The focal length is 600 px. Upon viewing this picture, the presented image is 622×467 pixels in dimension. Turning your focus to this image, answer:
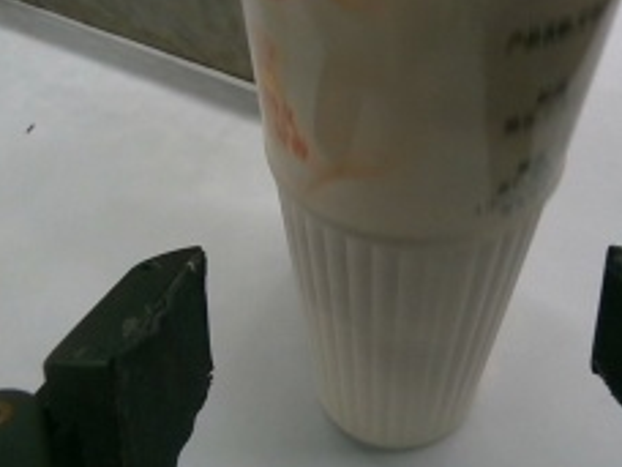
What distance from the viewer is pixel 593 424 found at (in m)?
0.185

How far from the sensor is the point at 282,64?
9.5cm

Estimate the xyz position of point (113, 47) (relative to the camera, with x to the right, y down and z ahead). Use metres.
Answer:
(-0.105, -0.099, 0.328)

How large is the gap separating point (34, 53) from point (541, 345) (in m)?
0.297

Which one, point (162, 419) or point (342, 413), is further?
point (342, 413)

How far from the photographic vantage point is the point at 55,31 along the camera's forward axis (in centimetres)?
34.3

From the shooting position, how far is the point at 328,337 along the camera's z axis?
0.147m

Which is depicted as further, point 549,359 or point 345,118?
point 549,359

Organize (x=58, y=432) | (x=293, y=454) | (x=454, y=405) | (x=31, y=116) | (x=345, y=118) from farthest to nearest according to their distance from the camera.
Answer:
(x=31, y=116) > (x=293, y=454) > (x=454, y=405) > (x=345, y=118) > (x=58, y=432)

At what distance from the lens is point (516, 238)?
0.389 ft

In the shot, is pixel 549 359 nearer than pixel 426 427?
No

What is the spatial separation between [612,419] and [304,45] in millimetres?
165

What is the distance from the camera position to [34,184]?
0.272 m

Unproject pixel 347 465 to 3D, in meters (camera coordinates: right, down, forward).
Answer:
(0.012, 0.074, 0.186)

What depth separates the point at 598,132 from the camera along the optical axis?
0.856 ft

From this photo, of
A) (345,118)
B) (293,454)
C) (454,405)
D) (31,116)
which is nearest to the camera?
(345,118)

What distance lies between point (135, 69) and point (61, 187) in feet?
0.267

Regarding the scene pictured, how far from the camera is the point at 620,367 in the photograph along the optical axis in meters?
0.085

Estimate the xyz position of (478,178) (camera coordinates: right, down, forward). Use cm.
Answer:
(2.9, -0.9, 9.9)

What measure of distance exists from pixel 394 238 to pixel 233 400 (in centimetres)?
11.7

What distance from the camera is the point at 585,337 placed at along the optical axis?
20.4 centimetres

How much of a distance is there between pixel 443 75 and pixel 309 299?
72mm

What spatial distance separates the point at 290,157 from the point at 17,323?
0.168 metres
